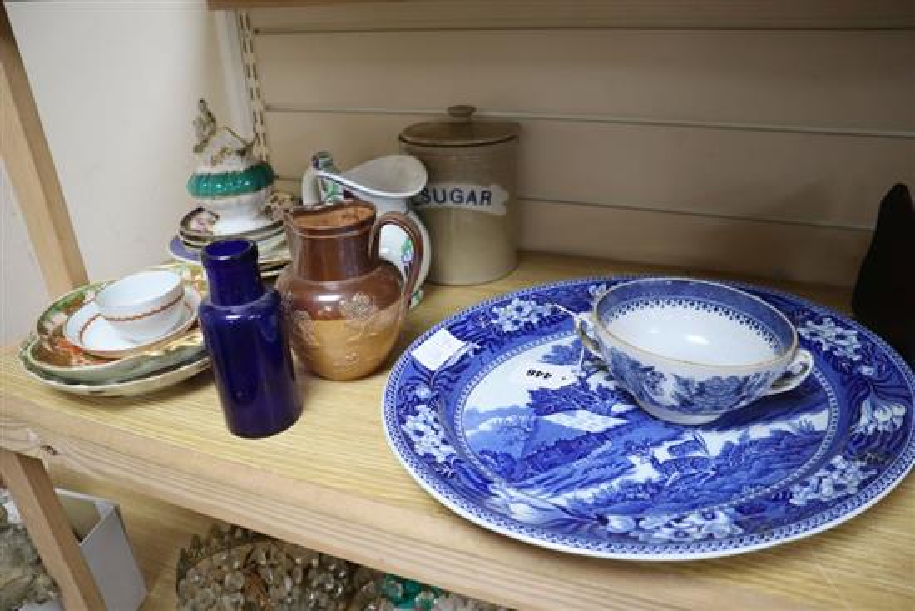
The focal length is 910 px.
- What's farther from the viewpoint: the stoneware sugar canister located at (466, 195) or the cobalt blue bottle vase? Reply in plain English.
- Given the stoneware sugar canister located at (466, 195) and the cobalt blue bottle vase, the farther one from the lens is the stoneware sugar canister.
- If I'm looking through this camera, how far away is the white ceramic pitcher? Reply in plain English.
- The white ceramic pitcher has a depth from the camera of 0.809 m.
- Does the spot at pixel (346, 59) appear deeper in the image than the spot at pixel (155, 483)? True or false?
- True.
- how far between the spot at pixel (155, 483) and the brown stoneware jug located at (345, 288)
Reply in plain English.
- The real-world distance between the spot at pixel (155, 483) and the brown stoneware jug located at (345, 288) is approximately 0.220 m.
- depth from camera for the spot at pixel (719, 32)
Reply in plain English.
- The image puts the spot at pixel (719, 32) at a depth of 0.864 m.
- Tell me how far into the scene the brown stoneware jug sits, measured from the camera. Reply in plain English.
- From the viewpoint of this photo, the brown stoneware jug is 0.727 m away.
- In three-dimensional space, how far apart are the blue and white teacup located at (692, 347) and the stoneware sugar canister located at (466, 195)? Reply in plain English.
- Measured in 3D, the distance from the blue and white teacup located at (692, 347) to the stoneware sugar canister located at (466, 195) is 0.273 m.
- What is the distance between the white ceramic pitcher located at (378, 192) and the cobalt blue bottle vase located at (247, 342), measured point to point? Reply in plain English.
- distance from the white ceramic pitcher located at (378, 192) to the cobalt blue bottle vase located at (247, 342) is roughly 0.205 m
